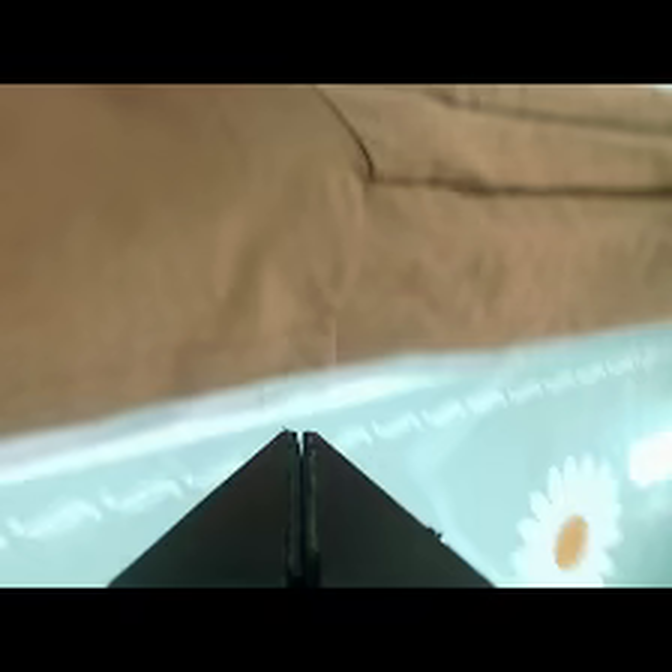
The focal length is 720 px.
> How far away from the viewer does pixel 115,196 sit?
26.8 cm
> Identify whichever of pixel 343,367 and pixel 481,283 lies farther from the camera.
pixel 481,283
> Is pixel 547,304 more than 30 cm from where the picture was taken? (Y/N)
Y
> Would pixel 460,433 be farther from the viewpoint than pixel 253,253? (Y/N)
Y
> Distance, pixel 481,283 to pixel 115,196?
21.0 cm
